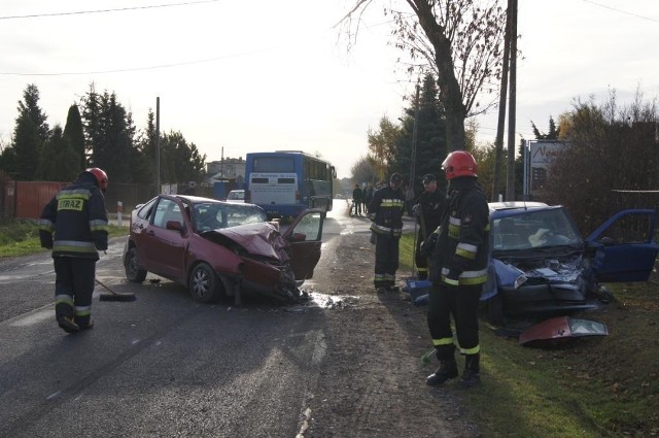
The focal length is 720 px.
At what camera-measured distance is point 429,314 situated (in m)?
6.14

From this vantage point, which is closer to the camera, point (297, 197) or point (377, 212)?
point (377, 212)

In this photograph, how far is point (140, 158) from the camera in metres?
50.3

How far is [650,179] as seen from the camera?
15.0m

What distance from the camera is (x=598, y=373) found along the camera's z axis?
6.94 metres

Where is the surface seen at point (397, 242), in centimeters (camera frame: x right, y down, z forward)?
(113, 39, 1184)

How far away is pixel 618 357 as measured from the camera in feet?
23.4

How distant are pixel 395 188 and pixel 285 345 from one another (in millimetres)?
4798

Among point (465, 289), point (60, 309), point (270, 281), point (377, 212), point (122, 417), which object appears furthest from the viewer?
point (377, 212)

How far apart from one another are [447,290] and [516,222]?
4.24 metres

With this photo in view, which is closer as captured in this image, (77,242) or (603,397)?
(603,397)

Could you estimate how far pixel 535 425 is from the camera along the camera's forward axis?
5.07 meters

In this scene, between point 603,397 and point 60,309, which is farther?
point 60,309

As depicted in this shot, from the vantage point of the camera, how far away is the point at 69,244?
779 cm

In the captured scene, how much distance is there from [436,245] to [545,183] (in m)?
12.7

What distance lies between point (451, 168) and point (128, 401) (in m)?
3.24

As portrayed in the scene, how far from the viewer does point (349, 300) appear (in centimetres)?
1085

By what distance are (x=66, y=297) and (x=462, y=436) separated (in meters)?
4.80

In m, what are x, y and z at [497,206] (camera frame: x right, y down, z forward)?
(2.46, -0.18, 10.49)

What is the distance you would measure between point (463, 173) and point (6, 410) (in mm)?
4004

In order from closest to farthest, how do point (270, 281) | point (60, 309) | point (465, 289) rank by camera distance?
point (465, 289), point (60, 309), point (270, 281)

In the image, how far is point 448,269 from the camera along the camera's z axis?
5.94 m

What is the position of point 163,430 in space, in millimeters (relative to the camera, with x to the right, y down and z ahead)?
(-1105, 1402, 4770)
